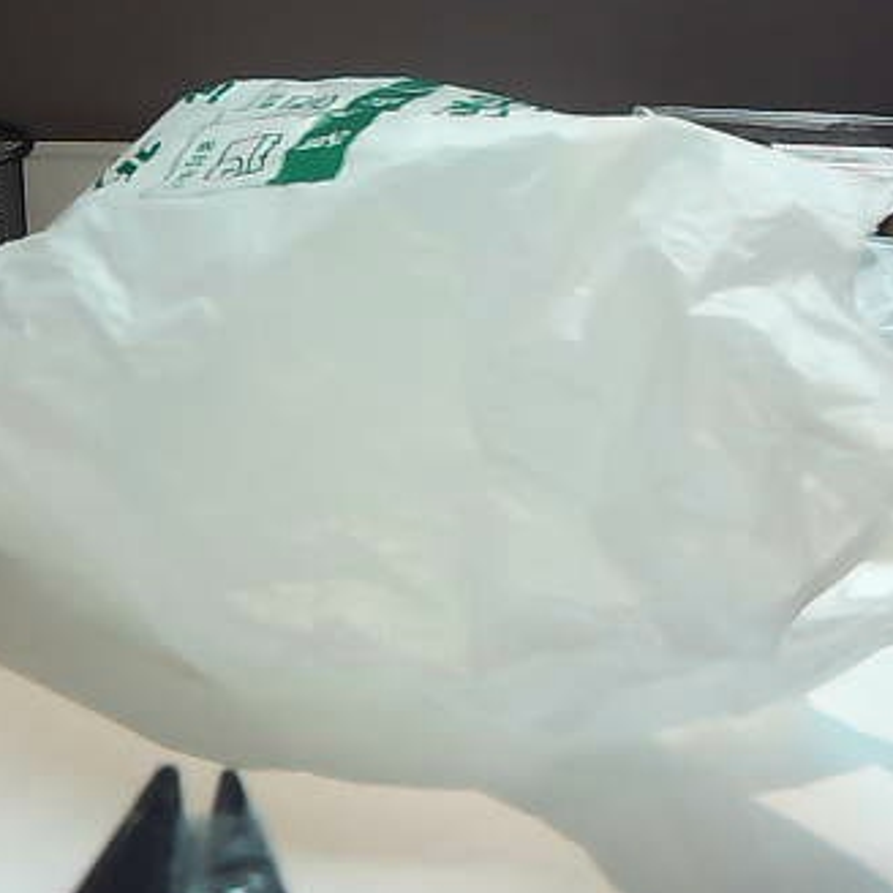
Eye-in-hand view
Query: How far must the jaws travel forward to reach the level of the bag at pixel (510, 398)?
Result: 202 mm more.
Query: The bag at pixel (510, 398) right of the gripper?
Result: Yes.
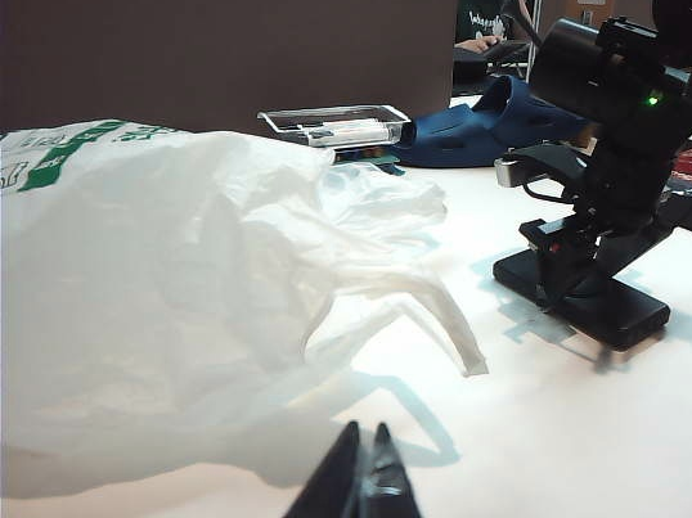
Query: How far must the jaws travel forward to reach the level of the bag at pixel (194, 275)?
Result: 186 mm more.
Query: The bag at pixel (194, 275) right of the gripper?
Result: No.
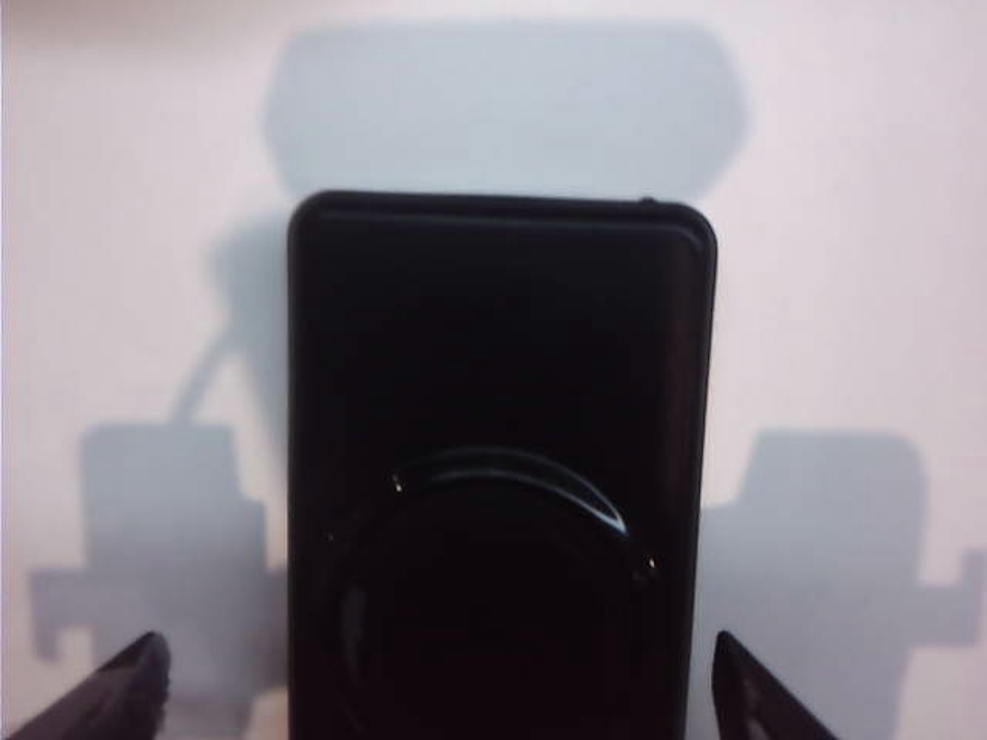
Query: How far must the jaws travel forward to reach the level of the power bank at pixel (503, 461)?
Result: 28 mm more.
